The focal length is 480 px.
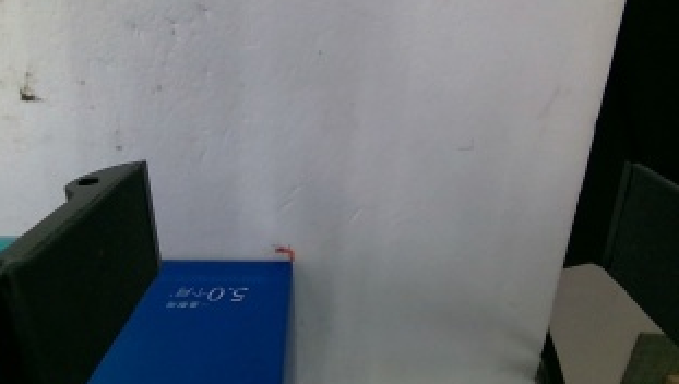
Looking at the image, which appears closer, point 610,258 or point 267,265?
point 610,258

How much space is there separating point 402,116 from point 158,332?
0.137 meters

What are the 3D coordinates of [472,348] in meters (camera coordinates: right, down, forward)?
(0.074, 0.087, 0.268)

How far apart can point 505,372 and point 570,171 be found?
12.5 cm

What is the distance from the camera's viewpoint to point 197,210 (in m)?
0.227

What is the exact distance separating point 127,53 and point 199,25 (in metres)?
0.033

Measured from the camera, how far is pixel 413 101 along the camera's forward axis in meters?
0.211

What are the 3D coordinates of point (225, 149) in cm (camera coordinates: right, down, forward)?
(-5.2, -2.0, 21.6)

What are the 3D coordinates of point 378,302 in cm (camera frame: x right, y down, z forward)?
(2.1, 5.8, 25.3)

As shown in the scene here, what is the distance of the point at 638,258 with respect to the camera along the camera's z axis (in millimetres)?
93

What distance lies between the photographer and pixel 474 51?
0.204m

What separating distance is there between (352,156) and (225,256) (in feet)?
0.267

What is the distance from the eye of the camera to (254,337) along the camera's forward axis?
18.9 centimetres

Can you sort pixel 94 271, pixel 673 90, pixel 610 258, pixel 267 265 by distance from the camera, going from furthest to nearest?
1. pixel 673 90
2. pixel 267 265
3. pixel 610 258
4. pixel 94 271

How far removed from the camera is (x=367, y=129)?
0.215 m

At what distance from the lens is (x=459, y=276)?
0.249 meters

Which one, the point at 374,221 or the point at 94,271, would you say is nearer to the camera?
the point at 94,271

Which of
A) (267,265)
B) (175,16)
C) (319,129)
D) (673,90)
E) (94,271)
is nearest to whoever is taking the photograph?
(94,271)

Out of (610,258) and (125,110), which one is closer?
(610,258)

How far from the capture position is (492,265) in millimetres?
247

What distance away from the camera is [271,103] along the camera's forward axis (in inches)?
8.21

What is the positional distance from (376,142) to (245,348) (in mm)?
104

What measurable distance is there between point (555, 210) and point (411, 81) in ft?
0.328
